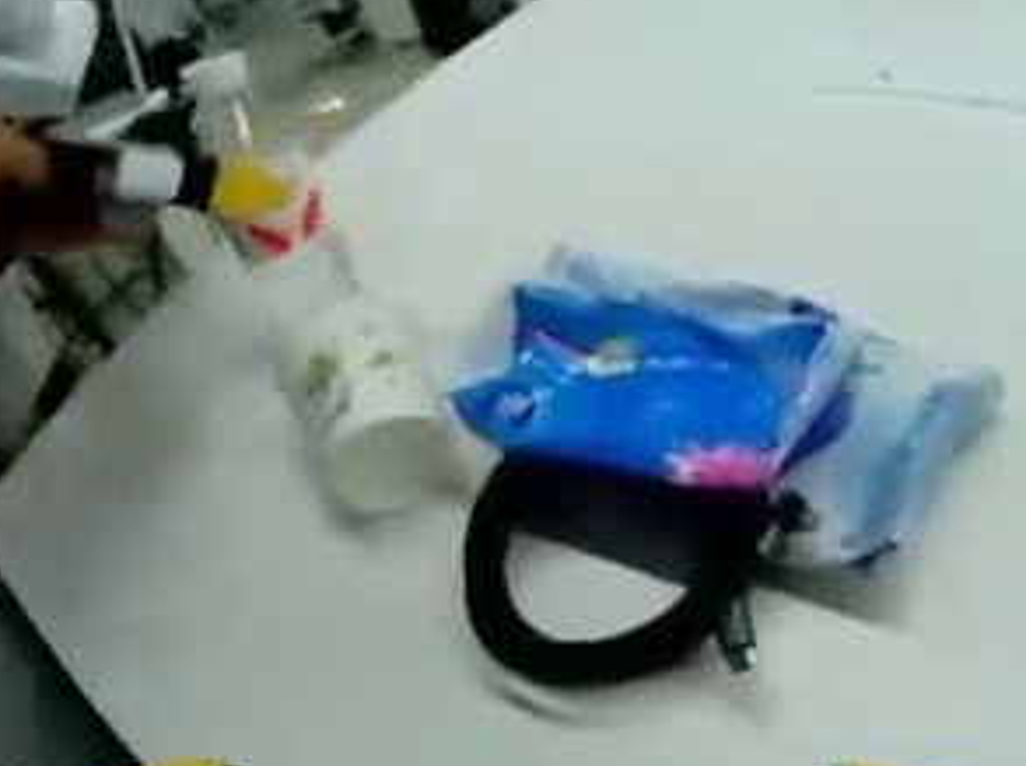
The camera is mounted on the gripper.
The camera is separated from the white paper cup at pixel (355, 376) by 30.5 cm.
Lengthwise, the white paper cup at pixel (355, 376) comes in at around 9.9 cm.
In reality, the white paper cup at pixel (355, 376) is 5.6 cm wide.
